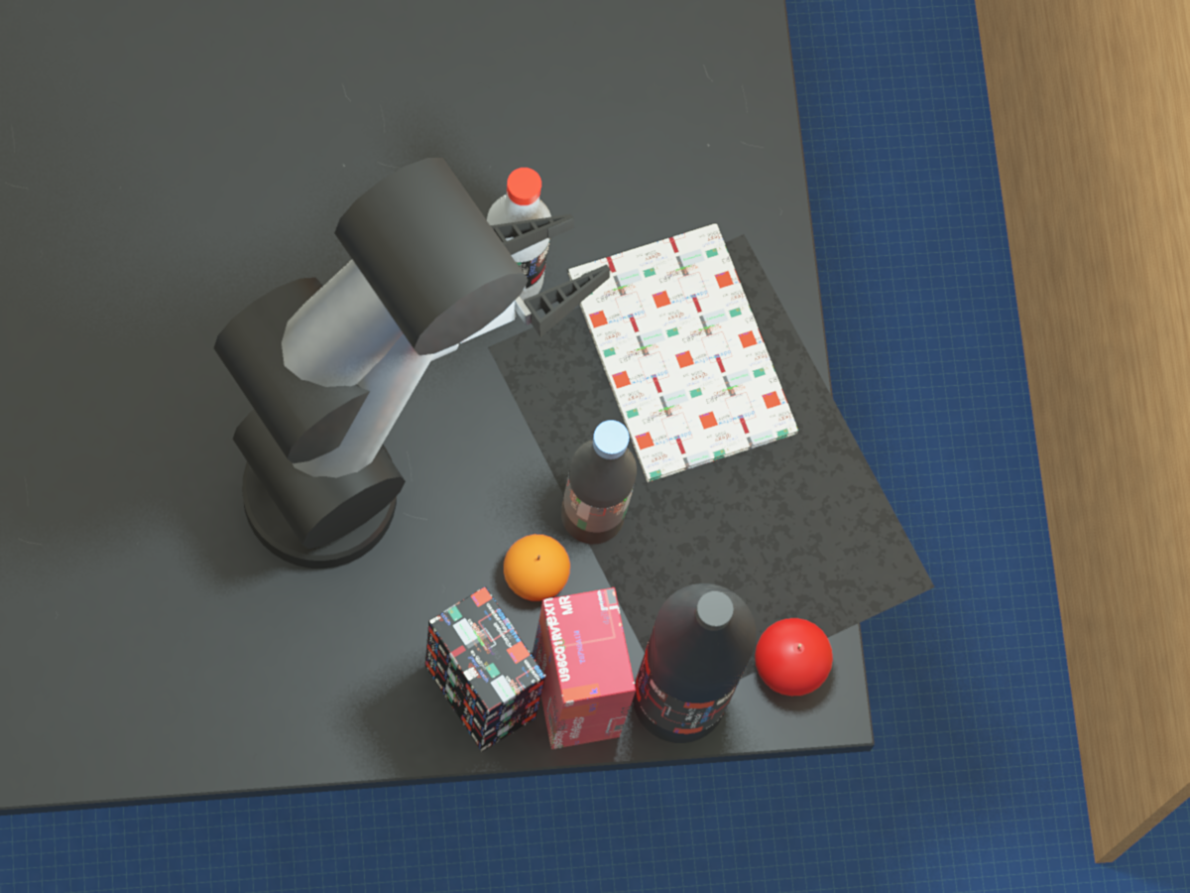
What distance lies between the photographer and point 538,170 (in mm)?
3140

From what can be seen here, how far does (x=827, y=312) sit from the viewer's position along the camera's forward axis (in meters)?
3.842

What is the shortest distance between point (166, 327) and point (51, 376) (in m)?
0.118

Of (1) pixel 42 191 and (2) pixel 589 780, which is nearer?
(1) pixel 42 191

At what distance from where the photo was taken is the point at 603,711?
285.4 centimetres

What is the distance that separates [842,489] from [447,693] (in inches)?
16.90

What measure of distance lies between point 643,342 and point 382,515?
0.309m

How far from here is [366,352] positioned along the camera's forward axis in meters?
2.662

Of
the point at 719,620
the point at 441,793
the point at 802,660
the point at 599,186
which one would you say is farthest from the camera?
the point at 441,793

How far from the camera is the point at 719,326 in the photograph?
309.1 centimetres

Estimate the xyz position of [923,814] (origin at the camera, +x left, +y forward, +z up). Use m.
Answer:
(-0.374, 3.660, -0.418)

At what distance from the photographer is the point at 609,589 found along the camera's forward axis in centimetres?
282.4

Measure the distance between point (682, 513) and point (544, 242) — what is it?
29.1cm

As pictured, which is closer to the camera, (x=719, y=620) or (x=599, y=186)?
(x=719, y=620)

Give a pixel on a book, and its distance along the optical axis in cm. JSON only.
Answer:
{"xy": [684, 353], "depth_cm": 308.0}

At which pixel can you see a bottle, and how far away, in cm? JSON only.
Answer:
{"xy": [693, 662], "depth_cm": 273.6}

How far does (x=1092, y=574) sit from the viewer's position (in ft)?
11.761

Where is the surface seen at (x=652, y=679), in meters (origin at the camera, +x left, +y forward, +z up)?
(-0.050, 2.836, -0.205)

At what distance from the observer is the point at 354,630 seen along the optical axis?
2983mm
